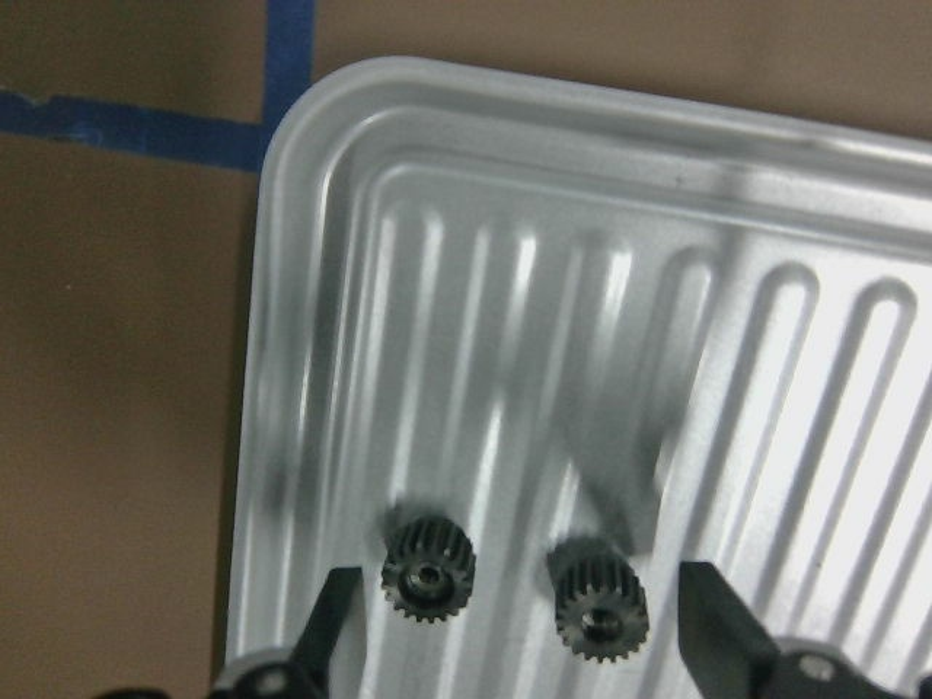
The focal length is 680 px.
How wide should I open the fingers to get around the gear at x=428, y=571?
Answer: 2.1 cm
